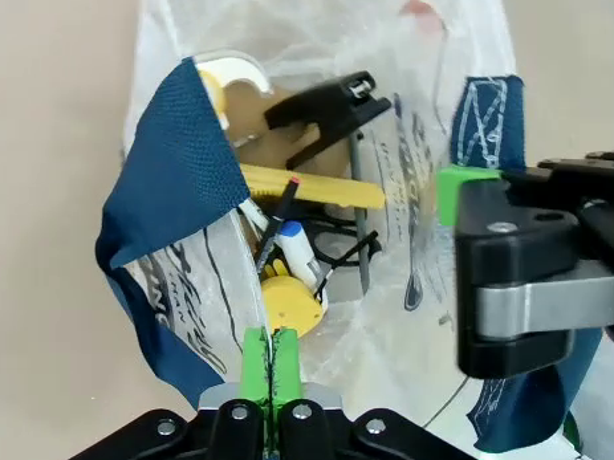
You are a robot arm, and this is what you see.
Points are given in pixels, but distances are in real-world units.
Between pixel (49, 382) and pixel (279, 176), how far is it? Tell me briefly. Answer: Roughly 29.7 centimetres in a straight line.
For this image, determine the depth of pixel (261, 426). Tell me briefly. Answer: Roughly 9.9 centimetres.
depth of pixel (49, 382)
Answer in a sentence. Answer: The camera is 40.4 centimetres from pixel (49, 382).
